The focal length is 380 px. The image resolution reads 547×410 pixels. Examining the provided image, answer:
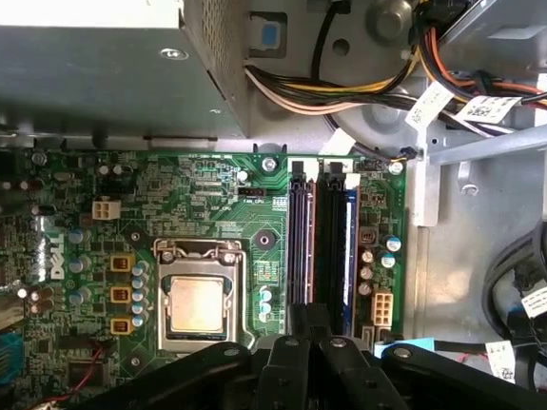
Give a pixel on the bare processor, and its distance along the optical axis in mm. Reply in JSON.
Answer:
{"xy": [197, 302], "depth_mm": 214}

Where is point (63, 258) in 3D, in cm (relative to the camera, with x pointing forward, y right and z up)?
(21.9, -12.3, -3.1)

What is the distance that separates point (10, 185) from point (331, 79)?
0.192m

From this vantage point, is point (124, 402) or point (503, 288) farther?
point (503, 288)

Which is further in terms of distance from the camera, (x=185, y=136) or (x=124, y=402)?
(x=185, y=136)

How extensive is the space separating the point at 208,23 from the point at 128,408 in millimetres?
96

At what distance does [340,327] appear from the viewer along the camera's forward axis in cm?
20.1

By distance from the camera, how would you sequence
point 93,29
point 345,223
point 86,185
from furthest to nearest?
point 86,185, point 345,223, point 93,29

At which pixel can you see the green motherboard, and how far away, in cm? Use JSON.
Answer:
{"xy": [193, 193], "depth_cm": 21.7}

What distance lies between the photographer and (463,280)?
23.4 centimetres

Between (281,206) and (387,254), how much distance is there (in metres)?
0.066

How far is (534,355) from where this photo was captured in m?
0.195

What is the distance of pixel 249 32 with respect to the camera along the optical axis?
8.68 inches

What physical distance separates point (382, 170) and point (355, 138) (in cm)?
2.6

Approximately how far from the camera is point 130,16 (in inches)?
2.89

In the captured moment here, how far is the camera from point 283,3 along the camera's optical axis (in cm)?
22.2

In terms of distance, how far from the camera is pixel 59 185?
0.715 feet

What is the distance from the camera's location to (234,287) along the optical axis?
213 mm

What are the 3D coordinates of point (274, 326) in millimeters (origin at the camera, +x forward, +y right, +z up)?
(219, 1, -71)
